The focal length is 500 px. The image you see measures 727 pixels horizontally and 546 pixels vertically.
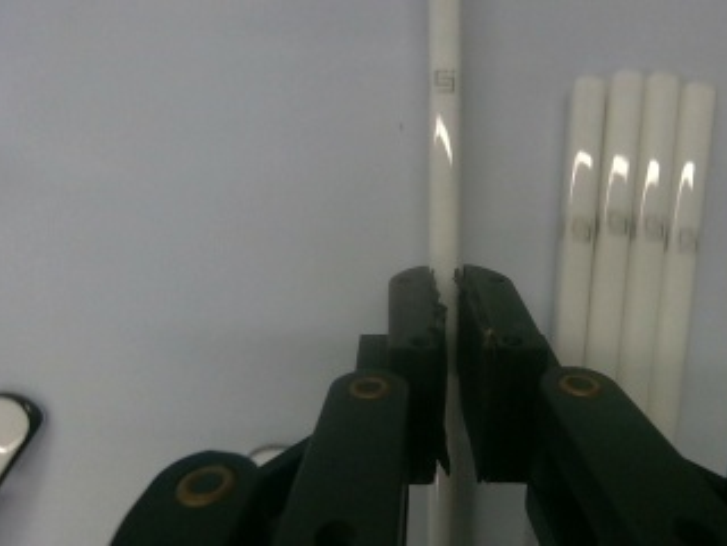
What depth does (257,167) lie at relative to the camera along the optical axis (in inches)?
5.01

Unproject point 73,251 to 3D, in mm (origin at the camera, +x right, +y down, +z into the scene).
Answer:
(-75, -6, 133)

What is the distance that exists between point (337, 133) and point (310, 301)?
1.68 inches

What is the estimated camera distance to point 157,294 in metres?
0.13

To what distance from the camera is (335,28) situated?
0.415 ft

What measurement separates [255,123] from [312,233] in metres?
0.03

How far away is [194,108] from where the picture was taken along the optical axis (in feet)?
0.43

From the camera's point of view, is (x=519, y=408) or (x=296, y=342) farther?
(x=296, y=342)

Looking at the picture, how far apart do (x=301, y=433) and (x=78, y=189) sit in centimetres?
8.6

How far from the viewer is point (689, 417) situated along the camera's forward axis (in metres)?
0.11

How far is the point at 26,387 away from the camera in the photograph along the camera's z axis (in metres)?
0.13

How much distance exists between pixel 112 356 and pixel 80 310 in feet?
0.05

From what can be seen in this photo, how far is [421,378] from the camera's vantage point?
0.08 m

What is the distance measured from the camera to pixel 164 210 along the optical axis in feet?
0.43

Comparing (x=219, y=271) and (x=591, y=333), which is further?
(x=219, y=271)

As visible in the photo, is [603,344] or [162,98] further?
[162,98]

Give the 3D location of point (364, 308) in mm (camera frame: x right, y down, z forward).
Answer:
(0, 9, 119)

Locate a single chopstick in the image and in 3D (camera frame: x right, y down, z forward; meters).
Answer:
(441, 171), at (0.019, -0.024, 0.116)
